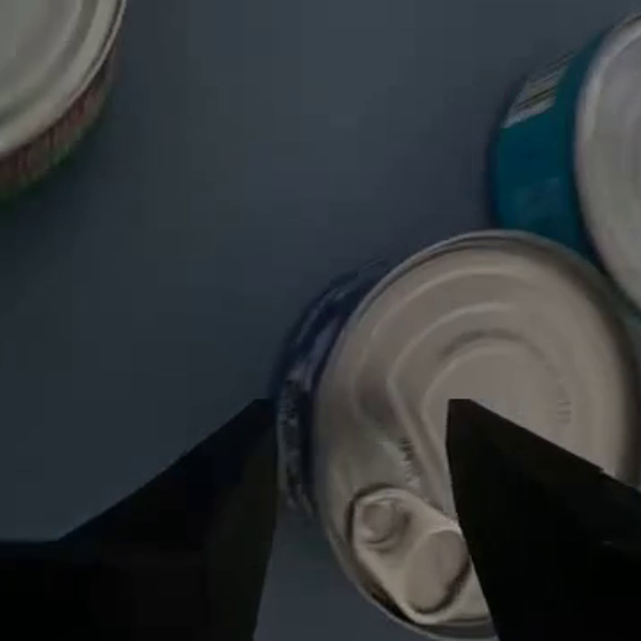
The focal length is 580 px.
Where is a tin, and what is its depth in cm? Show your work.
Pixel: (485, 323)
Edge pixels: (330, 544), (592, 269)
Apparent span = sqrt((592 - 330)**2 + (544 - 269)**2) = 380 px
True span ~ 7.9 cm
Distance from the camera = focal length * true span / apparent span = 580 * 7.9 / 380 = 12.1 cm
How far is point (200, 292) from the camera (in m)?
0.128
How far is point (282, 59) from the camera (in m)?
0.135
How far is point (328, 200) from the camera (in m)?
0.139
